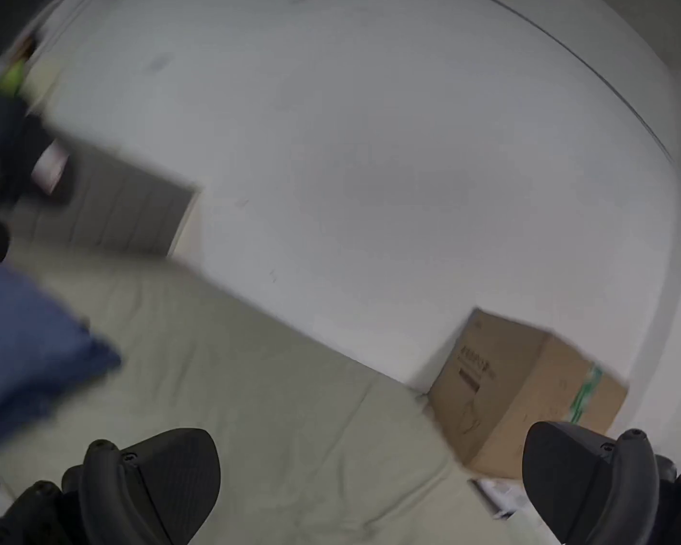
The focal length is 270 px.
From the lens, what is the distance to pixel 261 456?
403mm

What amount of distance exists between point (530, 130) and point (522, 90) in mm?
307

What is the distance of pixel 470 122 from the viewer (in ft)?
3.94

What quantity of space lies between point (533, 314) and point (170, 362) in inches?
59.49

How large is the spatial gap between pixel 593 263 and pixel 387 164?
4.218ft

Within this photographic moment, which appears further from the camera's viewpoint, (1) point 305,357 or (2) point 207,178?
(2) point 207,178

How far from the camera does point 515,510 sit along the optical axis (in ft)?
1.34

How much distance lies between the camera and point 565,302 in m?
1.13

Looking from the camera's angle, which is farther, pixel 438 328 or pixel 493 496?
pixel 438 328

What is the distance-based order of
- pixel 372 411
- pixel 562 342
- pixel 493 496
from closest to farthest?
pixel 493 496 → pixel 562 342 → pixel 372 411

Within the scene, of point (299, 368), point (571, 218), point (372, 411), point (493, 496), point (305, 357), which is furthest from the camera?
point (571, 218)

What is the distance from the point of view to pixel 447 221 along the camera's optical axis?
1.21 meters

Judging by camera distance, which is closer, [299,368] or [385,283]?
[299,368]

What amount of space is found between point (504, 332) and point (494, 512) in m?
0.61

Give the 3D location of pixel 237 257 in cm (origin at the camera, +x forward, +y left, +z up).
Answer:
(128.8, 50.6, 7.8)

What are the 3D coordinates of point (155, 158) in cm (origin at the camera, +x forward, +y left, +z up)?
(133.8, 111.7, 70.1)

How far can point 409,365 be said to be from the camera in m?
1.22

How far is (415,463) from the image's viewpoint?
22.31 inches

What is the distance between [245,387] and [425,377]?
3.023ft

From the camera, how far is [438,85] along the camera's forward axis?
3.991 feet

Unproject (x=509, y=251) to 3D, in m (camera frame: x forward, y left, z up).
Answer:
(1.178, -0.825, 0.122)

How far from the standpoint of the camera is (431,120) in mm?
1219

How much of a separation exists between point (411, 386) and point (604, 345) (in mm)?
1265
